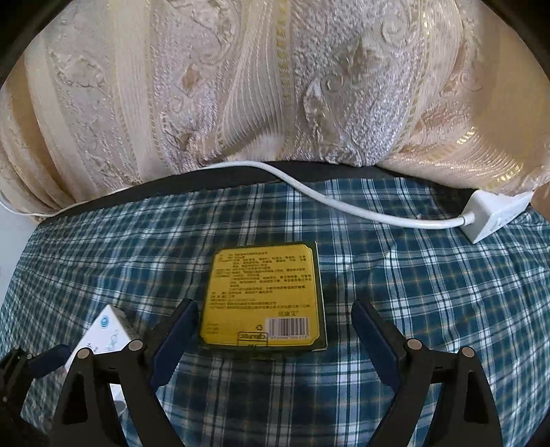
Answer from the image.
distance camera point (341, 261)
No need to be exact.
0.15 meters.

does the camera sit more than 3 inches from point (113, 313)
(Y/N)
Y.

